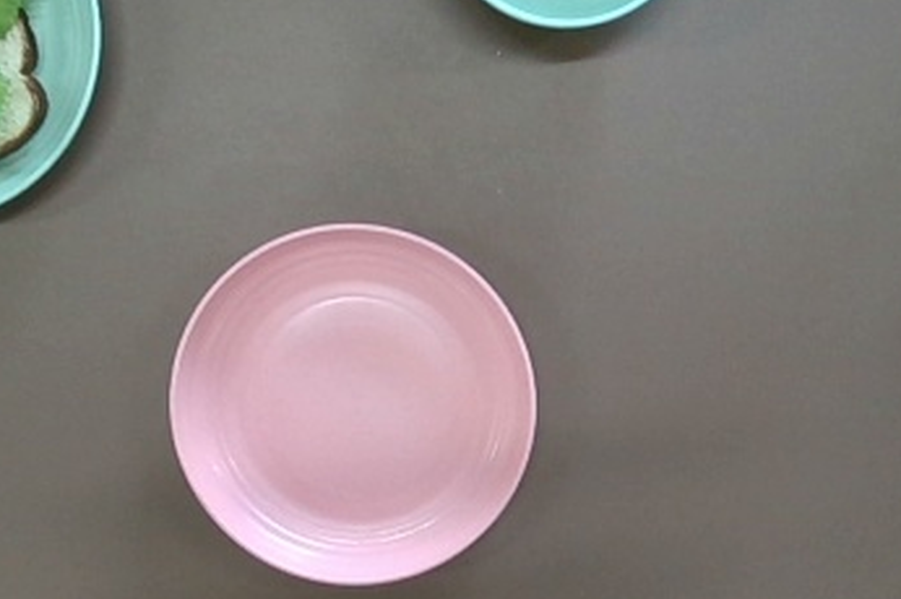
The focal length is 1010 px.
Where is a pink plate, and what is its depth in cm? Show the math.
Pixel: (350, 397)
Edges: (170, 403), (535, 403)
Size in the image = 535 - 170 = 365 px
True size: about 19.6 cm
Distance from the camera = focal length * true size / size in the image = 1010 * 19.6 / 365 = 54.2 cm
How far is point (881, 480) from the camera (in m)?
0.576
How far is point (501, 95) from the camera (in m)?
0.543
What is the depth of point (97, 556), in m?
0.581
